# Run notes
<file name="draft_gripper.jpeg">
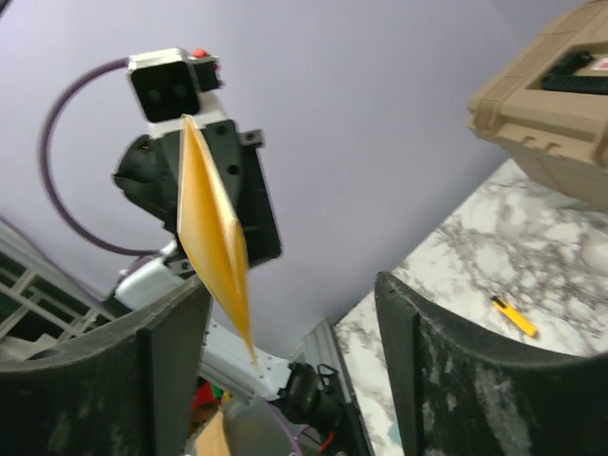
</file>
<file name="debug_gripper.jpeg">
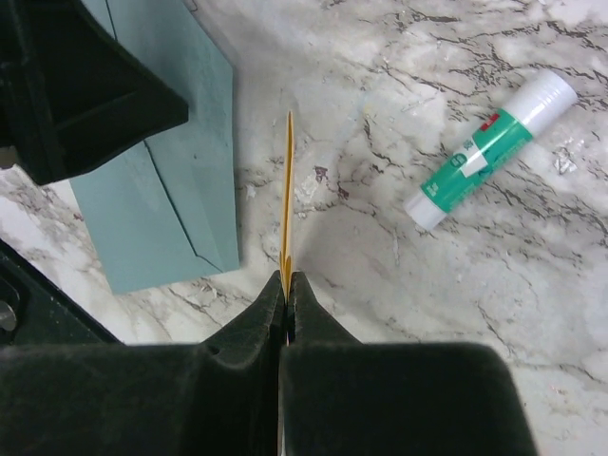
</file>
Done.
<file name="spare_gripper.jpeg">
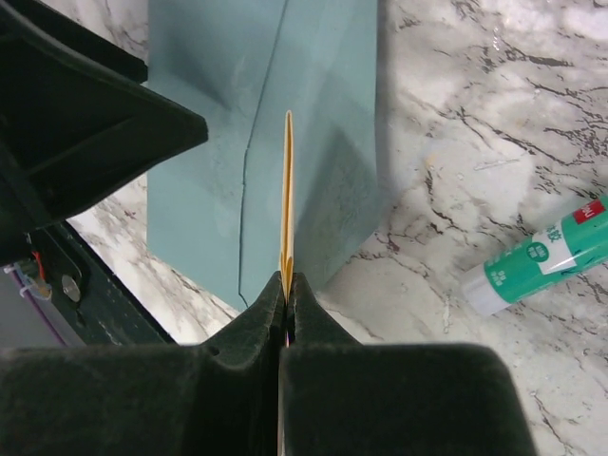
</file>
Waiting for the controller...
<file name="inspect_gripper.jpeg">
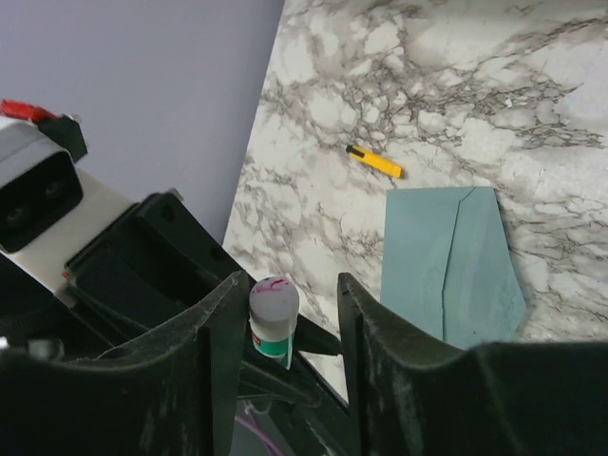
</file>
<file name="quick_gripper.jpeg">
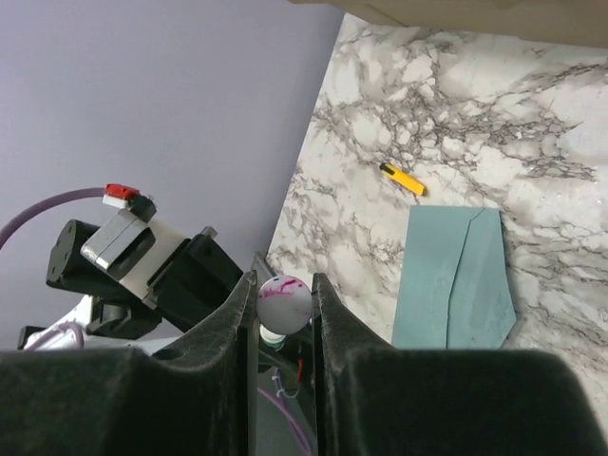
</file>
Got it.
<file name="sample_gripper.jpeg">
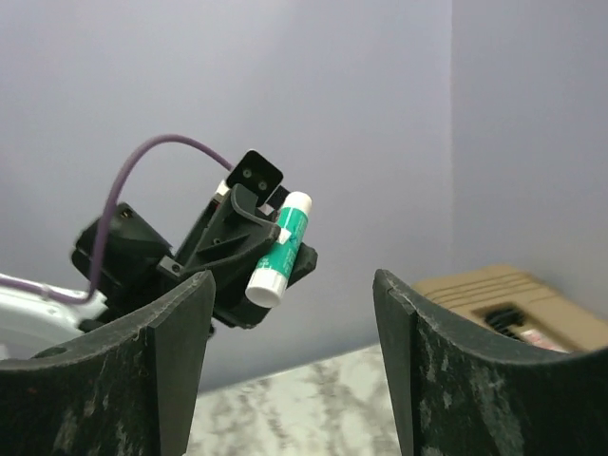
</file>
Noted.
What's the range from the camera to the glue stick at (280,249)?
20.5 cm.
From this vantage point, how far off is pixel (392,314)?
11.5 cm.
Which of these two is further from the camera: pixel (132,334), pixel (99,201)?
Pixel (99,201).
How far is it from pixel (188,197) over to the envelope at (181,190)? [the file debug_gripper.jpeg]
0.6 cm.
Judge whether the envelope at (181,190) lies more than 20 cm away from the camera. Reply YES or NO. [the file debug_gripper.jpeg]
YES.
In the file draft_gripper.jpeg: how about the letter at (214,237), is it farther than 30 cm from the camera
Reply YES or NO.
NO.
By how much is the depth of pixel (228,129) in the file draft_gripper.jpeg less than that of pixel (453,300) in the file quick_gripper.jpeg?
18.4 cm.
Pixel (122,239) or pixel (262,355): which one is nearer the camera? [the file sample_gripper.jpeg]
Pixel (122,239).
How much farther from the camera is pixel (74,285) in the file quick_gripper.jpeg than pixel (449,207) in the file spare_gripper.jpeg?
16.3 cm.
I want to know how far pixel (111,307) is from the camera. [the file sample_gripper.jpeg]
33.7 cm.
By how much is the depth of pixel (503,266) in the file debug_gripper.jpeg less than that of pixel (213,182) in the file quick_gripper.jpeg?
61.5 cm.
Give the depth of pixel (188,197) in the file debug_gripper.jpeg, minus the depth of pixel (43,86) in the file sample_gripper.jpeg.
-33.7 cm.
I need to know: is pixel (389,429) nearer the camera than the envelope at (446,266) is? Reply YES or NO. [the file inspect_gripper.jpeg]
YES.
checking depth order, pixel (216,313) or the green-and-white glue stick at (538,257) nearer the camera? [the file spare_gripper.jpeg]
The green-and-white glue stick at (538,257).
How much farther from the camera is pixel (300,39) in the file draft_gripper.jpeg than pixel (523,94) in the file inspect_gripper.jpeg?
39.9 cm.
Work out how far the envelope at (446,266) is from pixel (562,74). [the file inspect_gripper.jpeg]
20.3 cm.
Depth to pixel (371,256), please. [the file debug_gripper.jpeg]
20.8 cm.
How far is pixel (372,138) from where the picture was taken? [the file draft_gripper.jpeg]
82.2 cm.
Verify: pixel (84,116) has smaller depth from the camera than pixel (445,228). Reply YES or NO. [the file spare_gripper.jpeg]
YES.
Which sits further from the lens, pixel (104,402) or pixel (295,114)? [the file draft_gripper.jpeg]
Pixel (295,114).
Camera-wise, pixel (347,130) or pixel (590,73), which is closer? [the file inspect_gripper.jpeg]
Pixel (590,73).
